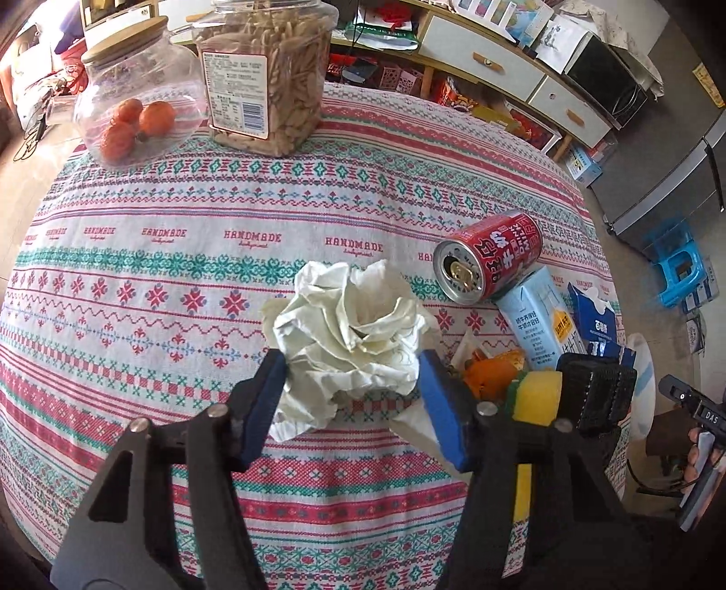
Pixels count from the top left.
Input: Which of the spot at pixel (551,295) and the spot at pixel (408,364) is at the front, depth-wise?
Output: The spot at pixel (408,364) is closer.
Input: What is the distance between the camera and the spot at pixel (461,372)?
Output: Roughly 15.9 centimetres.
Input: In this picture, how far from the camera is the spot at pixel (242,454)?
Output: I'd estimate 6.2 centimetres.
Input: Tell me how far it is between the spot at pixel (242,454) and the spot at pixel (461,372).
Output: approx 13.9 centimetres
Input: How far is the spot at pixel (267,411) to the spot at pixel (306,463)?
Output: They're about 7.0 centimetres apart.
